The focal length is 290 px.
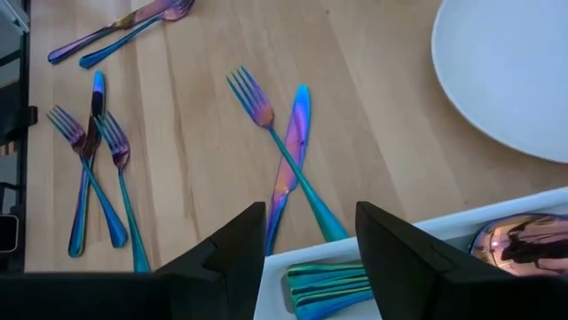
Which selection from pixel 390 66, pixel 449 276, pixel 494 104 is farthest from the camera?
pixel 390 66

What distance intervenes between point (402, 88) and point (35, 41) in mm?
530

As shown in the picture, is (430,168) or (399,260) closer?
(399,260)

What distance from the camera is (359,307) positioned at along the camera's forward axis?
22.5 cm

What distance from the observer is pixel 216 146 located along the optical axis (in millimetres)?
301

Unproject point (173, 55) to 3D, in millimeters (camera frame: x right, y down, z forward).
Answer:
(-137, -130, 347)

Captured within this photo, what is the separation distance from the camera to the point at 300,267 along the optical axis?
0.24 meters

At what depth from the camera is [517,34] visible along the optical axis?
239 mm

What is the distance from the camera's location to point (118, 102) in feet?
1.17

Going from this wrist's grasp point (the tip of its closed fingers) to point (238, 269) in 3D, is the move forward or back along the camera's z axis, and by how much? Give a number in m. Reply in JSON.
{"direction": "back", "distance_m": 0.044}

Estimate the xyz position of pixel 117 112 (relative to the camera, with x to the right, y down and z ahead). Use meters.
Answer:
(-0.207, -0.062, 0.351)

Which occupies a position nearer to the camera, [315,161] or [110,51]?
[315,161]

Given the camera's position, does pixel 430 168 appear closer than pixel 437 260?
No

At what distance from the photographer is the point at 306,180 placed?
26.5 cm

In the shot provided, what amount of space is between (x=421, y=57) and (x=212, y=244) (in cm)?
26.6

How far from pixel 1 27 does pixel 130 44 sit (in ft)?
0.93

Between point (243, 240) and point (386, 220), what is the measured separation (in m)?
0.04

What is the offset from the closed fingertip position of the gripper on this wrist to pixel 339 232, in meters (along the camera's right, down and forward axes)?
(0.035, 0.041, 0.137)

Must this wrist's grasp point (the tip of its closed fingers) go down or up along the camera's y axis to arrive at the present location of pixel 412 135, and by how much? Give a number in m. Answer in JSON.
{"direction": "up", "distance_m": 0.042}

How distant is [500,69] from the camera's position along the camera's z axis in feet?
0.78

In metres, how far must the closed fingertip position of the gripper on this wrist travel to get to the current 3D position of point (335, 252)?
0.12

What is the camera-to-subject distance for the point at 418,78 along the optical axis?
0.847 feet

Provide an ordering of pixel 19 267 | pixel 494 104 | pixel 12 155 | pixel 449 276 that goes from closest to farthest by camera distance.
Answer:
pixel 449 276 < pixel 494 104 < pixel 19 267 < pixel 12 155

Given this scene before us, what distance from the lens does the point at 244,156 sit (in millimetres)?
289

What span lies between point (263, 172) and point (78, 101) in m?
0.28

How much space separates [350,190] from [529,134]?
0.466ft

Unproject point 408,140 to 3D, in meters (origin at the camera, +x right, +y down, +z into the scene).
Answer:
(0.106, -0.019, 0.248)
